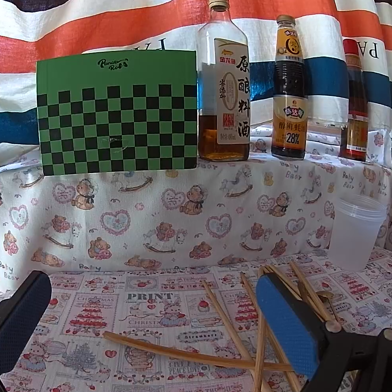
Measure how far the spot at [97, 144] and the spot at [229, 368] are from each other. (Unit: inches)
It's about 10.0 inches.
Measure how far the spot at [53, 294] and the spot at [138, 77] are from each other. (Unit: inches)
It's about 10.6 inches.
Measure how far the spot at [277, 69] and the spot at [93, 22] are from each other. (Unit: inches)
It's about 11.2 inches.
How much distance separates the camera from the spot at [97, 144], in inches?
Somewhere near 9.2 inches.
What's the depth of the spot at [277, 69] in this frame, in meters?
Depth: 0.342 meters.
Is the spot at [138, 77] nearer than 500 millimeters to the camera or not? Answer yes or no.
Yes.
